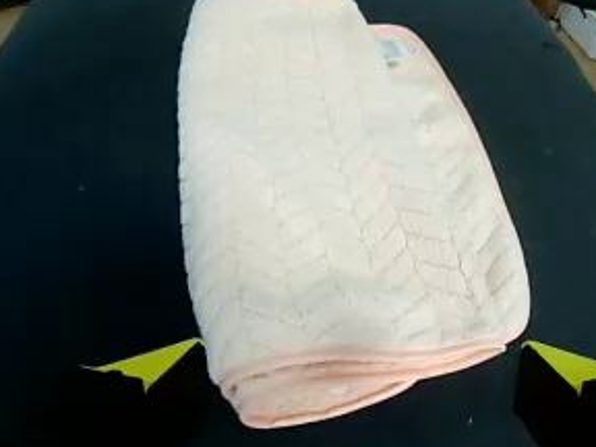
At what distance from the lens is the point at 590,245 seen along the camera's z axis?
284mm

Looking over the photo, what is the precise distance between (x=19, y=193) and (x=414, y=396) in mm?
330

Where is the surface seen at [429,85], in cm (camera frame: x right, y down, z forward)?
(11.3, -12.1, 35.6)

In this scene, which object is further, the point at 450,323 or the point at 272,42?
the point at 272,42

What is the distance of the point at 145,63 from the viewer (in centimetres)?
38.7

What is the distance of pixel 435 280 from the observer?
0.257 metres

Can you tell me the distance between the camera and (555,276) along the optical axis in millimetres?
270

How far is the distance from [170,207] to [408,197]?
6.58 inches

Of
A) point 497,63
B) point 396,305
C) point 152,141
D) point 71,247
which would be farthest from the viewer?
point 497,63

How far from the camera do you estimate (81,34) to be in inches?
16.48

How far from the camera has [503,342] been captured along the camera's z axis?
238mm

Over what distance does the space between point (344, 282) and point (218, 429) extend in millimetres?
111

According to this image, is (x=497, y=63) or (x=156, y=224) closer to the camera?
(x=156, y=224)

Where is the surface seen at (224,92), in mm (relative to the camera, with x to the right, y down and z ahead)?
(-56, -96, 311)

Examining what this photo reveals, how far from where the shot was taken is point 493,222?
0.934 feet

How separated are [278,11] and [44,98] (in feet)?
0.795

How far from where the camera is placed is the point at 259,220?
9.94 inches
